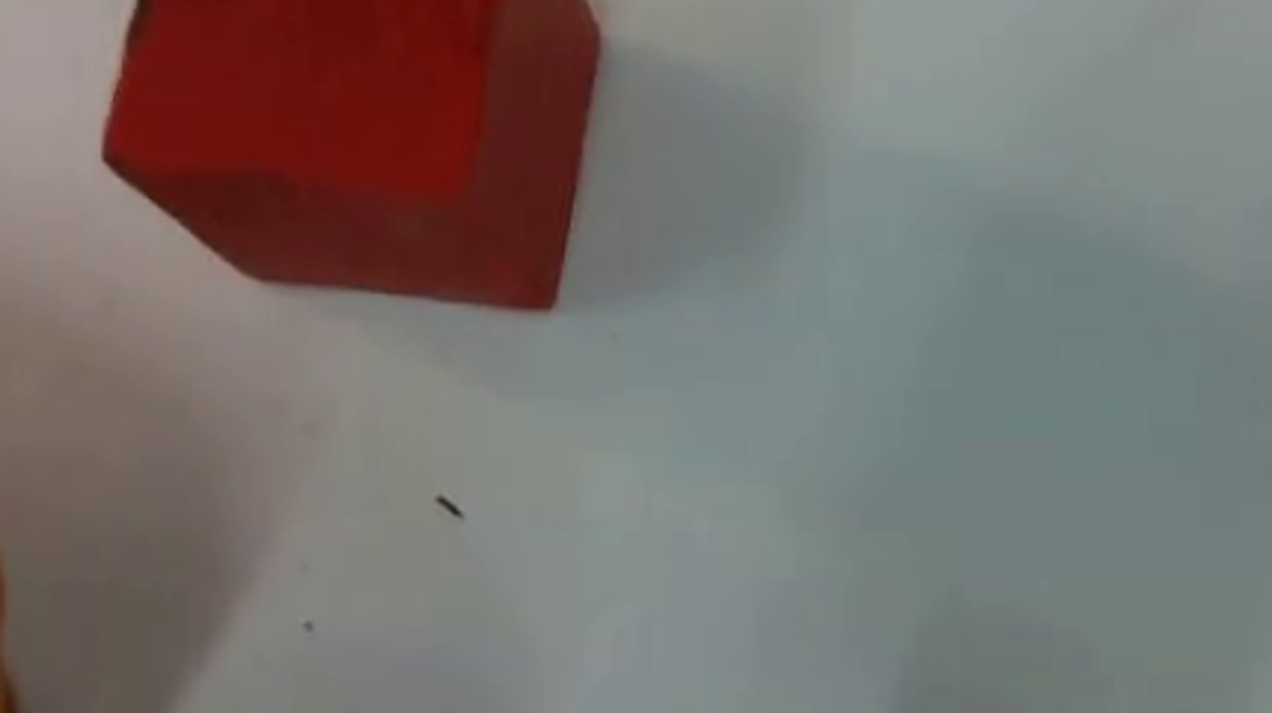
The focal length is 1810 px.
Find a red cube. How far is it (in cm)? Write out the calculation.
Location: (352, 99)
Opposite edges: (129, 29), (586, 107)
Apparent size = sqrt((586 - 129)**2 + (107 - 29)**2) = 464 px
Physical size ~ 6.5 cm
Depth = focal length * physical size / apparent size = 1810 * 6.5 / 464 = 25.4 cm
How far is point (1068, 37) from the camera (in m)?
0.29
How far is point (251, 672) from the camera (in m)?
0.27
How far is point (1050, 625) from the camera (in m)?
0.27
